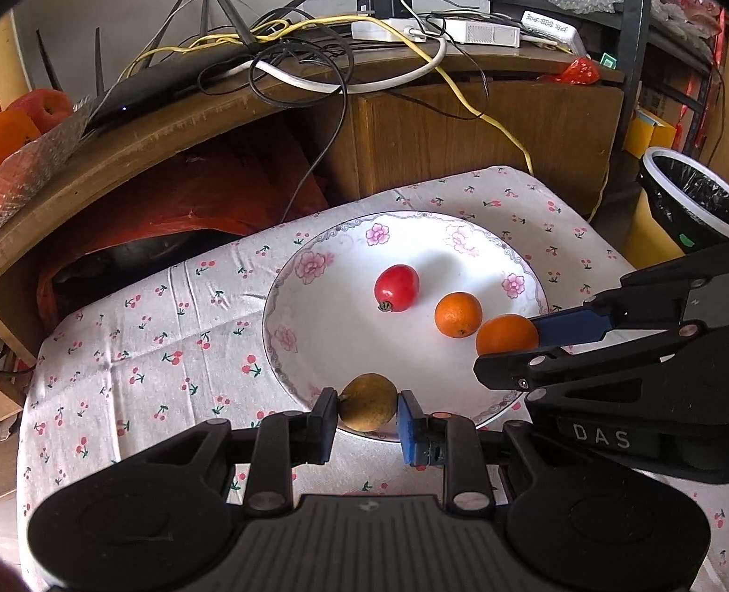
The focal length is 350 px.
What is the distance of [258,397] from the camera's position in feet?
0.70

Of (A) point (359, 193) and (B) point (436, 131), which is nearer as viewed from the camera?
(B) point (436, 131)

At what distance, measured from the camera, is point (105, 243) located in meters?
0.27

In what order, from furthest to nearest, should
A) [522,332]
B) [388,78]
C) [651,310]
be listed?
[388,78]
[522,332]
[651,310]

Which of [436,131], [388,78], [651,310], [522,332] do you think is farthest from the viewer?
[436,131]

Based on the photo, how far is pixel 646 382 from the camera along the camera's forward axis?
0.07 meters

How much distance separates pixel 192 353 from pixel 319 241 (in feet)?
0.42

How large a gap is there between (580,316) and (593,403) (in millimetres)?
85

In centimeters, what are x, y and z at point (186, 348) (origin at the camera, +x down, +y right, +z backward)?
(3.8, -13.4, -23.7)

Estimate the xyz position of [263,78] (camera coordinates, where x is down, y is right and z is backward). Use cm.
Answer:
(-17.5, -8.0, -23.2)

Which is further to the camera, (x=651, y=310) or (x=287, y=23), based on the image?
(x=287, y=23)

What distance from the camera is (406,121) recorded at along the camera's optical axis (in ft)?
0.97

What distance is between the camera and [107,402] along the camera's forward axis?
0.21m

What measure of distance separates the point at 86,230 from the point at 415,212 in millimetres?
334

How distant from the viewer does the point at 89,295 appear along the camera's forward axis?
0.942ft

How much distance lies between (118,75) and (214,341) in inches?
17.84

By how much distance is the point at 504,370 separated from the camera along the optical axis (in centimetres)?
14.5

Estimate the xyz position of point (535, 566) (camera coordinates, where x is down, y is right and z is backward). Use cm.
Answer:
(4.2, 2.7, -3.7)

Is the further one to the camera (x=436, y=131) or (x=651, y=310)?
(x=436, y=131)

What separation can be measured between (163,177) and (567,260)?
1.327 feet

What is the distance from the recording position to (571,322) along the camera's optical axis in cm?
15.1

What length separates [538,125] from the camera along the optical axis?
35.1cm

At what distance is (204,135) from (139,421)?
21.1 cm
